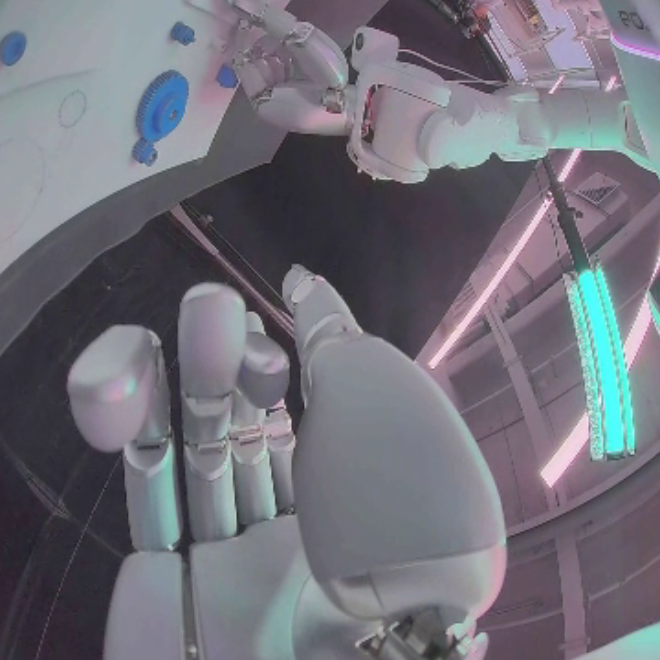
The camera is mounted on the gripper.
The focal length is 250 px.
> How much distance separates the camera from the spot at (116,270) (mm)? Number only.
563
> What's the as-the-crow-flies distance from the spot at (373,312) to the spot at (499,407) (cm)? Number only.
208.5
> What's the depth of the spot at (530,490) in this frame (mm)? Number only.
1661
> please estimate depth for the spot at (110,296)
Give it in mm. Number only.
541
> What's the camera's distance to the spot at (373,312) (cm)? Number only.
140.3
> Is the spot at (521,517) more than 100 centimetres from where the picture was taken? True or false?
true
